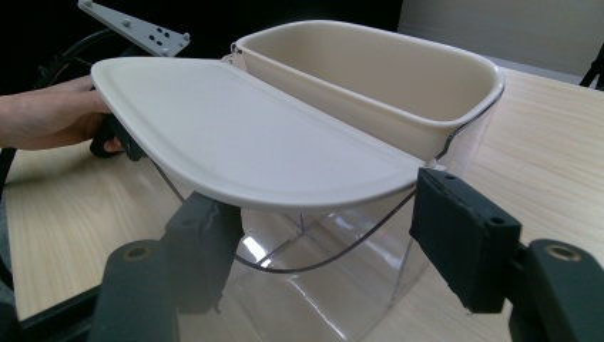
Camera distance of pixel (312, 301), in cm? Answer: 21.2
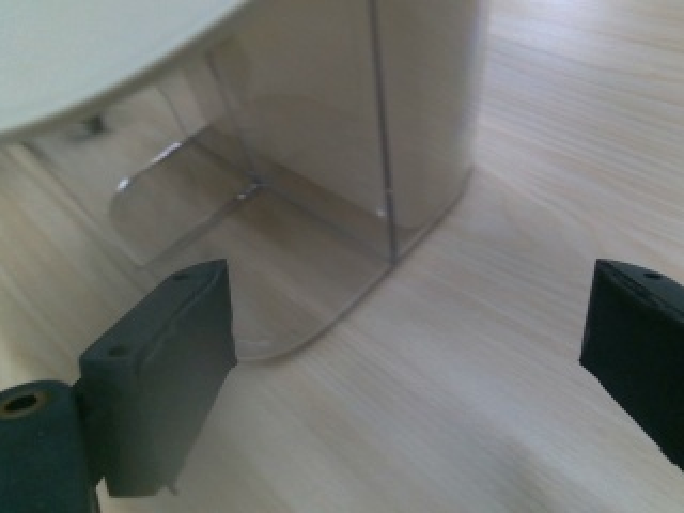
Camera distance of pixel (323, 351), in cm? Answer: 17.1
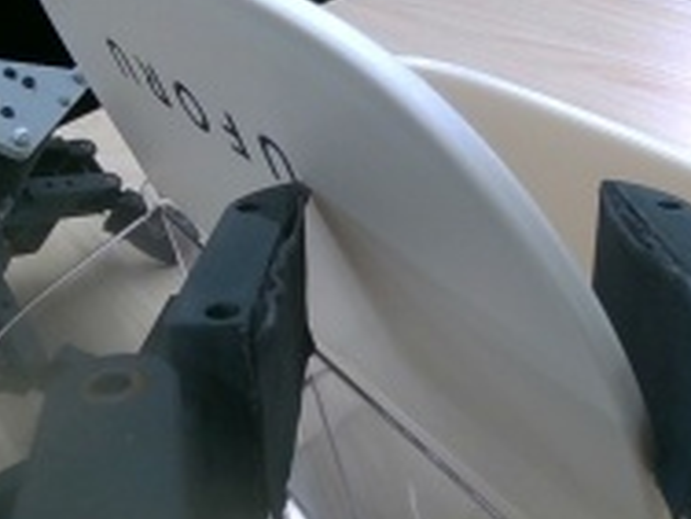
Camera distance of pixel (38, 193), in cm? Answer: 35.2
